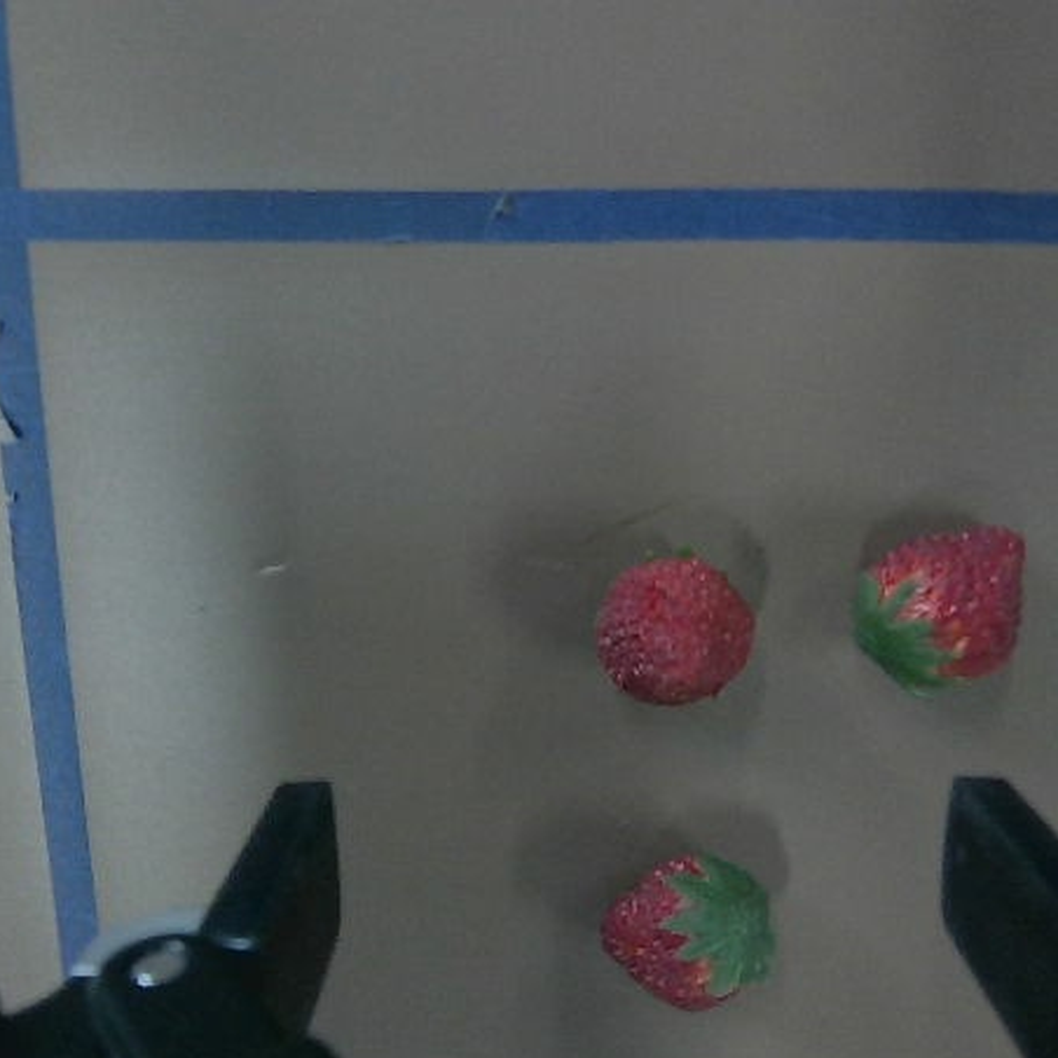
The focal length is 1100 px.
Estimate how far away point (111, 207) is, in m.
0.22
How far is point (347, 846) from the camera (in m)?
0.25
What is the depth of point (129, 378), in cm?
22.4
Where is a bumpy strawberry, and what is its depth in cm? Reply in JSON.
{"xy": [939, 607], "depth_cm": 20.9}
